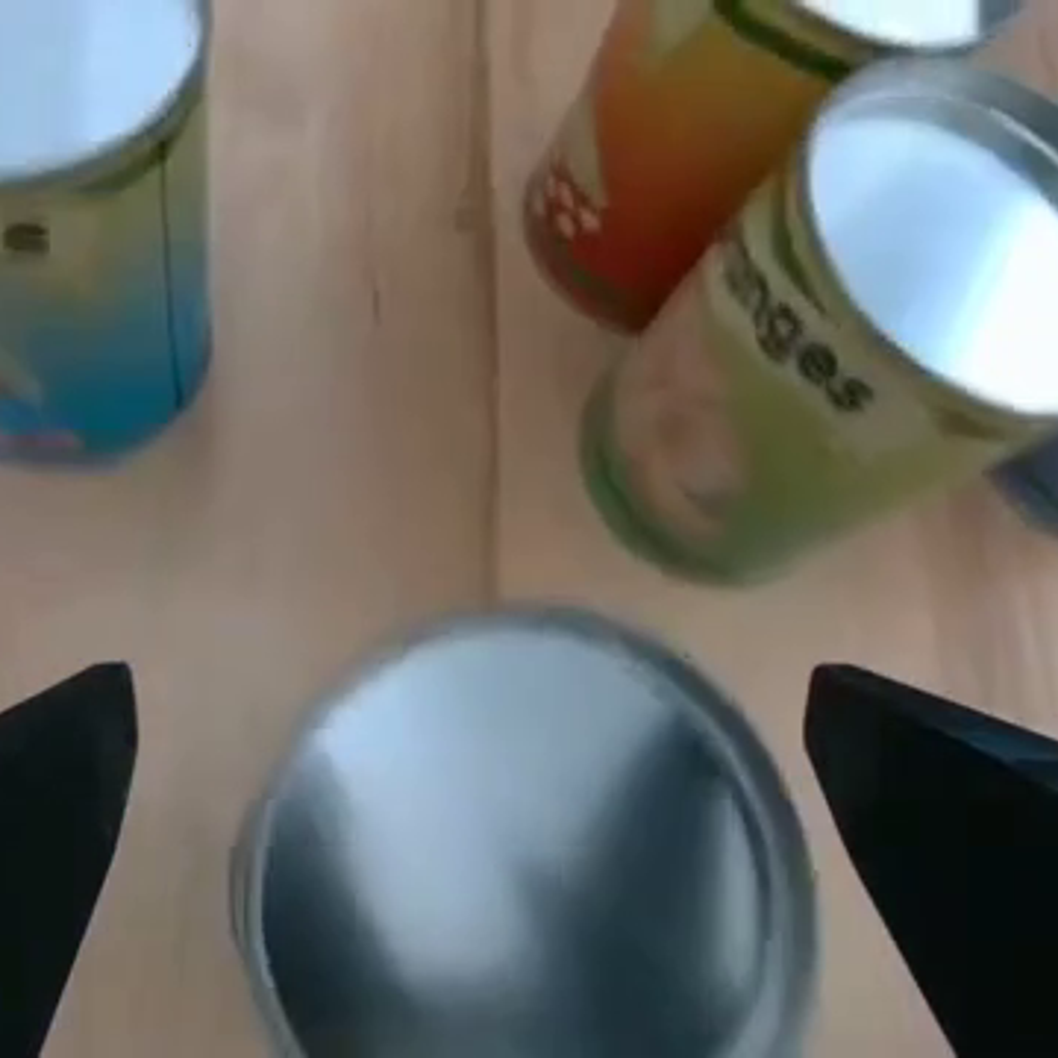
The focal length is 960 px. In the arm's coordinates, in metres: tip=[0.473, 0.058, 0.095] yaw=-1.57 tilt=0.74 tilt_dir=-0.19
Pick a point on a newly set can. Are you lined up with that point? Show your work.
Newly set can: pixel (718, 72)
Where the gripper would land if lowered straight down: (475, 710)
Offset right in the image ≈ 0.052 m
Offset up in the image ≈ 0.123 m
Image right, in the arm's axes = (cos(yaw), sin(yaw)) = (cos(-1.57), sin(-1.57)) = (0.001, -1.000)
Image up, in the arm's axes = (-sin(yaw), cos(yaw)) = (1.000, 0.001)
Move = offset right × image right + offset up × image up = 0.052 × (0.001, -1.000) + 0.123 × (1.000, 0.001) = (0.123, -0.052) m
New position = tip + move = (0.473, 0.058) + (0.123, -0.052) = (0.596, 0.006) m
Length of the move = √(0.123² + (-0.052)²) = 0.134 m
Lined up (within 0.02 m)? 0.134 ≥ 0.02, so no
